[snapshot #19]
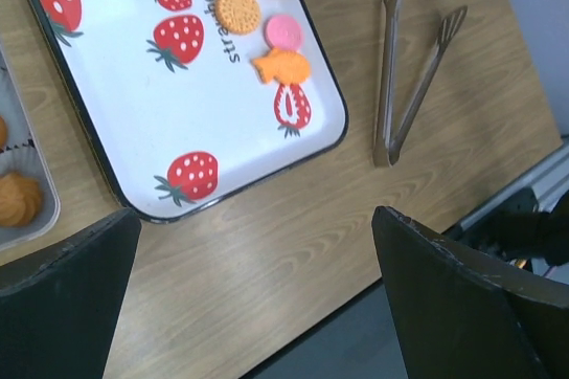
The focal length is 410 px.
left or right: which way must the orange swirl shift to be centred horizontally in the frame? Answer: Right
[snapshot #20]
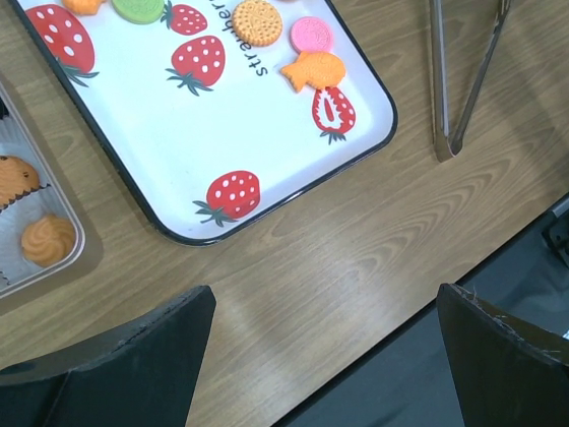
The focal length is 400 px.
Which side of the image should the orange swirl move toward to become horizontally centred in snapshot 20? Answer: Right
